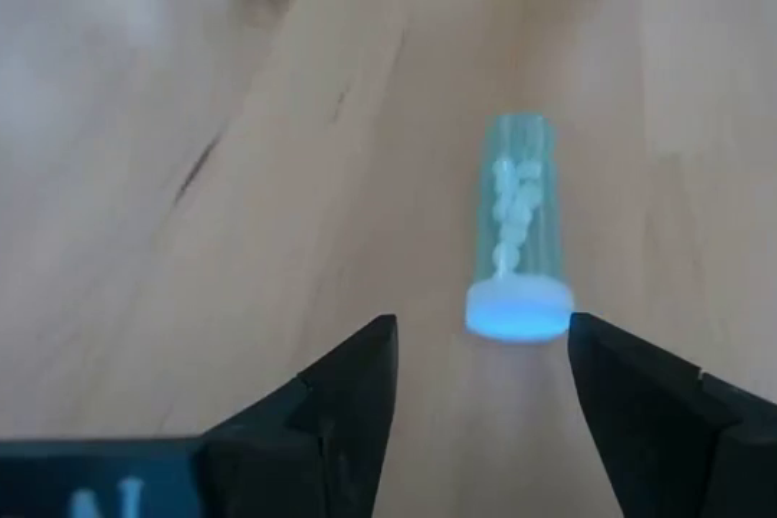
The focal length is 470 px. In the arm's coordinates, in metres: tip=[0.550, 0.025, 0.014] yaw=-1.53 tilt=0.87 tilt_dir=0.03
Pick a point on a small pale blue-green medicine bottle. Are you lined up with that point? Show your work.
Small pale blue-green medicine bottle: pixel (518, 295)
Spot straight below the gripper: (490, 342)
Gap right in the image ≈ 0.005 m
Gap up in the image ≈ 0.008 m
Image right, in the arm's axes = (cos(yaw), sin(yaw)) = (cos(-1.53), sin(-1.53)) = (0.041, -0.999)
Image up, in the arm's axes = (-sin(yaw), cos(yaw)) = (0.999, 0.041)
Move = gap right · image right + gap up · image up = 0.005 · (0.041, -0.999) + 0.008 · (0.999, 0.041) = (0.008, -0.005) m
New position = tip + move = (0.550, 0.025) + (0.008, -0.005) = (0.558, 0.020) m
Length of the move = √(0.008² + (-0.005)²) = 0.009 m
Lined up (within 0.02 m)? 0.009 < 0.02, so yes
